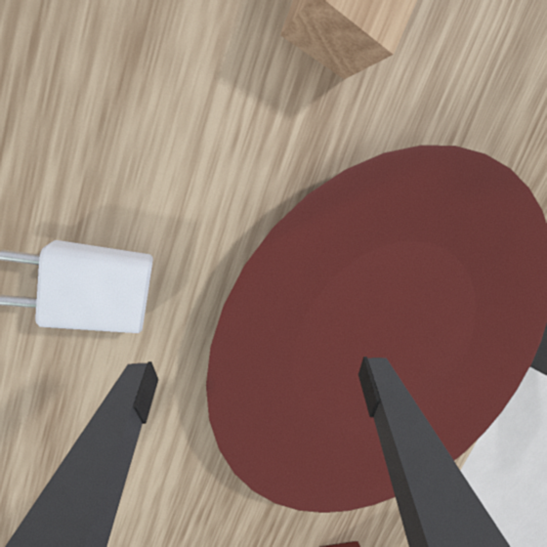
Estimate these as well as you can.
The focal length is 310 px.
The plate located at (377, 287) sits 19 cm from the camera.
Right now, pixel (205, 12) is 14 cm from the gripper tips.
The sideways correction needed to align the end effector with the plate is 7 cm right.
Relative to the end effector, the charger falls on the left.
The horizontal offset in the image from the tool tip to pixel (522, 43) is 15 cm right.
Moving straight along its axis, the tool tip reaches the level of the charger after 4 cm.
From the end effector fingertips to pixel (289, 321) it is 7 cm.
